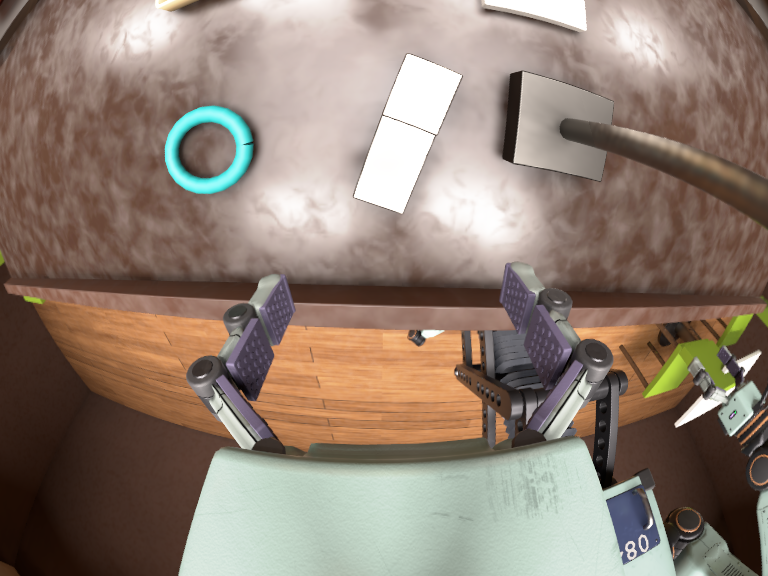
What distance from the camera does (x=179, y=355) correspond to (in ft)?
5.58

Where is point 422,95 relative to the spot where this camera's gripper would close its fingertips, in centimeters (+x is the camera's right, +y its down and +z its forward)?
(2.5, -15.5, 5.7)

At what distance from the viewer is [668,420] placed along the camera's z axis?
7.339 feet

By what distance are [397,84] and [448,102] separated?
0.144 ft

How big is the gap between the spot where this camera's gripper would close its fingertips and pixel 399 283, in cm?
20.0

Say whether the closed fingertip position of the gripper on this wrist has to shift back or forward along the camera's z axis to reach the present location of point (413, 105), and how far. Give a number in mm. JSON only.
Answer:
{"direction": "forward", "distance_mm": 62}

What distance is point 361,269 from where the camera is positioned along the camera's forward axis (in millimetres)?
330

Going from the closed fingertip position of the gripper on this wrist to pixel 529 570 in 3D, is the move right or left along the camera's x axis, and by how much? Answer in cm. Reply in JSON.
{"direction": "right", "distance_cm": 1.6}

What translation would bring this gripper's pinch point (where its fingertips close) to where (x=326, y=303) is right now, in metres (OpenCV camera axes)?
(-0.068, 0.018, 0.170)

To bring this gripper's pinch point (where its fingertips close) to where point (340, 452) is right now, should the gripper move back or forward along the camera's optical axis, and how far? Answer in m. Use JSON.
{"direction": "back", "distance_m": 0.088}

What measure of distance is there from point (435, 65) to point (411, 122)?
5.4 centimetres

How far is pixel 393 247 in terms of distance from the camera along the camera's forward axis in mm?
313

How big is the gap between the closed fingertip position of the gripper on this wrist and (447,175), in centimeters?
17.7

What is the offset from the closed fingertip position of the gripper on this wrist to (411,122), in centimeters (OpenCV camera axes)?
(1.7, -13.5, 7.0)

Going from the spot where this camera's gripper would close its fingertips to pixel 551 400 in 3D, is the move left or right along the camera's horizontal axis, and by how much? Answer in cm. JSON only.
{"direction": "right", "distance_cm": 4.0}

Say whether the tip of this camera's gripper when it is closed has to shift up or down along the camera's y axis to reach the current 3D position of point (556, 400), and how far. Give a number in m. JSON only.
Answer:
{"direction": "down", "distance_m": 0.032}

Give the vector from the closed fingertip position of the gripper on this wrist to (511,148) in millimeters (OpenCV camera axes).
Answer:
(111, -127, 87)

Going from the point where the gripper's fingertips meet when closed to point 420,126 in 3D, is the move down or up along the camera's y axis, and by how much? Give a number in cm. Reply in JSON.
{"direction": "up", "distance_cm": 13.2}

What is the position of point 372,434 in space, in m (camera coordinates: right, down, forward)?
(-0.093, 1.180, 2.128)
